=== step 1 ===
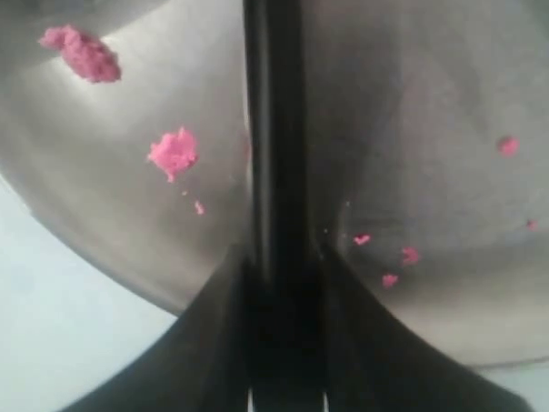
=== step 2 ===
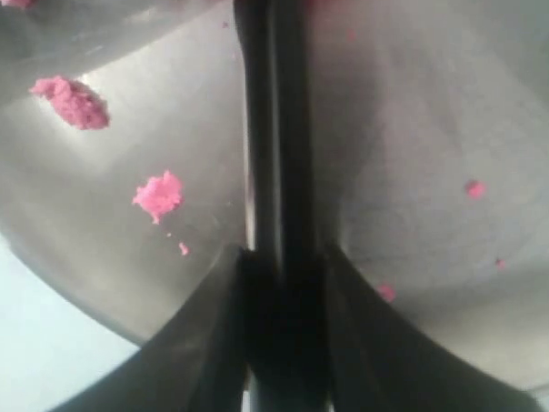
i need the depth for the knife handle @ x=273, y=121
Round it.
Roughly 11 cm

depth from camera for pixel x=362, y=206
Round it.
Roughly 13 cm

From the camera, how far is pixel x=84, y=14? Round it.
Roughly 12 cm

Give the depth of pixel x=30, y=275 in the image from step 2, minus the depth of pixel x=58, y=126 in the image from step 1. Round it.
2 cm

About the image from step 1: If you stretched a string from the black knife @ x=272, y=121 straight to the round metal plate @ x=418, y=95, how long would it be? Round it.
Roughly 4 cm

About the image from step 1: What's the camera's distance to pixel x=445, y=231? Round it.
Roughly 12 cm

